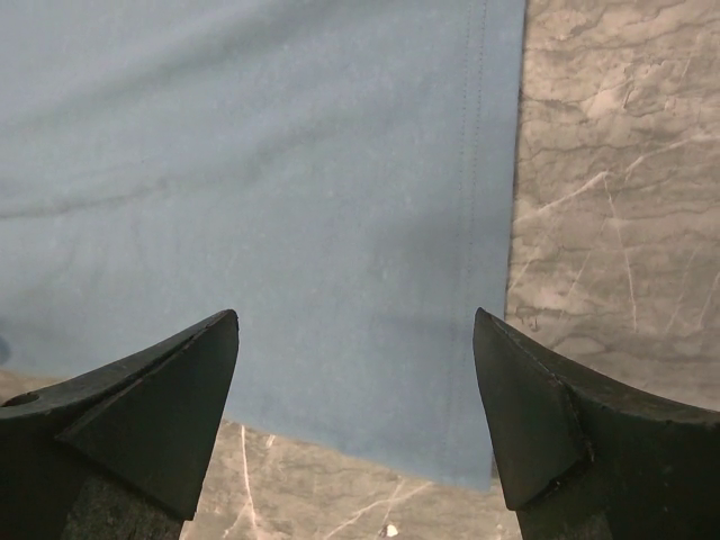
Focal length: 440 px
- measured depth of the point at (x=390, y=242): 220 mm
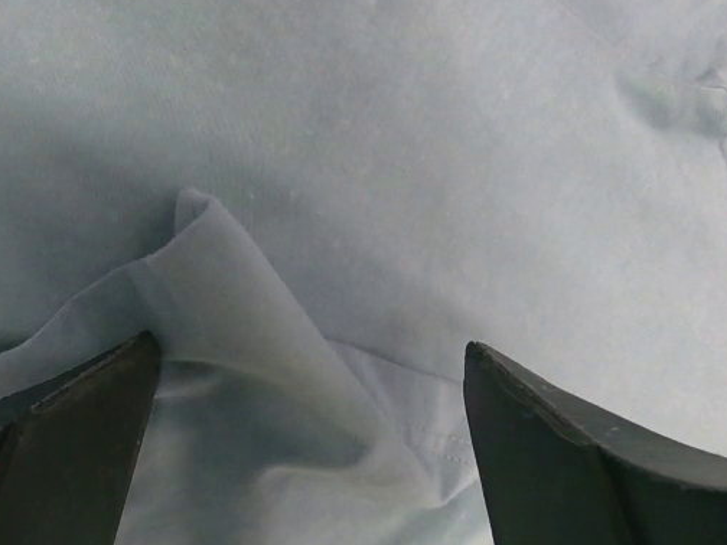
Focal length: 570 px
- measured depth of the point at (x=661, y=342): 250 mm
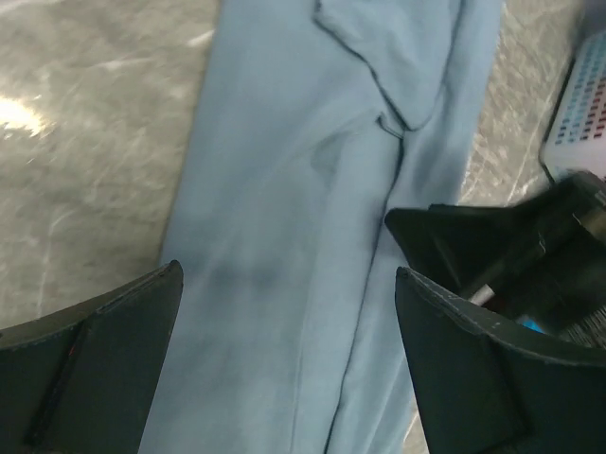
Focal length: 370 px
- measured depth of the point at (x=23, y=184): 156 mm
